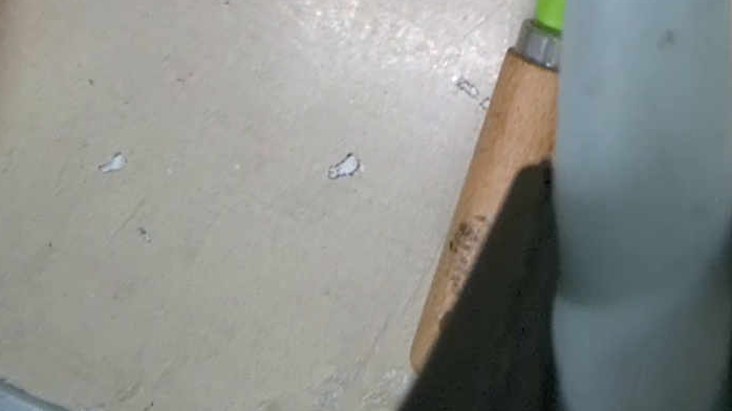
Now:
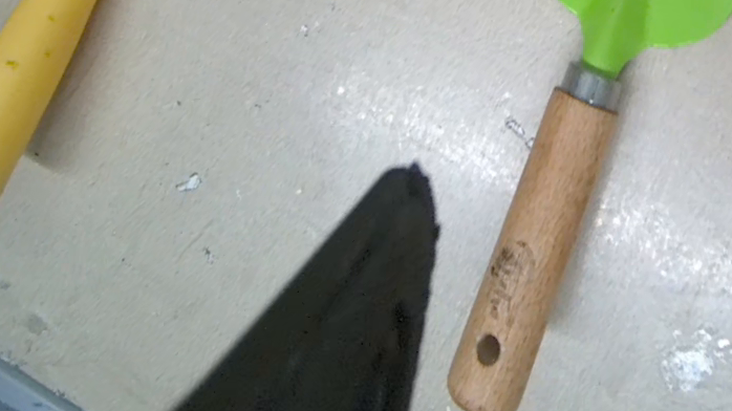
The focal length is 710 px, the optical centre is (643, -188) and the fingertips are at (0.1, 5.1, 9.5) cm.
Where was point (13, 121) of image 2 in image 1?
out of view
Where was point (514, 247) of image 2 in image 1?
[472, 222]
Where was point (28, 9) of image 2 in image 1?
out of view
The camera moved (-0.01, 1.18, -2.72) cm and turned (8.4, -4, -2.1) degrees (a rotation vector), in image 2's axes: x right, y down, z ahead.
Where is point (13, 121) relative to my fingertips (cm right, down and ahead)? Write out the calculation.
Match in image 1: out of view, so can't triangulate
Depth: about 24.1 cm
Right of the camera: about -21.5 cm
Down from the camera: about 9.8 cm
Offset = (right, down, depth) - fingertips = (-21.5, 9.8, 24.1) - (0.1, 5.1, 9.5) = (-21.6, 4.7, 14.6) cm
Between the fingers? no
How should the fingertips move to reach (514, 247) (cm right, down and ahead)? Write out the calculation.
Match in image 1: (472, 222)
Lens distortion: small
Corrected for the turn = (472, 222) rotated by (-8.4, 4, 2.1) degrees = (491, 360)
Disparity in y = 360 - 247 = 113 px
Pixels from centre = 360 - (-188) = 548 px
Depth = (focal length * move down - pixels from centre * move ahead) / disparity = (710 * 1.18 - 548 * (-2.72)) / 113 = (837.8 - (-1490.56)) / 113 = 2328.36 / 113 = 20.6 cm
Right of the camera: about -3.7 cm
Down from the camera: about 11.8 cm
Offset = (right, down, depth) - fingertips = (-3.7, 11.8, 20.6) - (0.1, 5.1, 9.5) = (-3.8, 6.7, 11.1) cm
Between the fingers? no
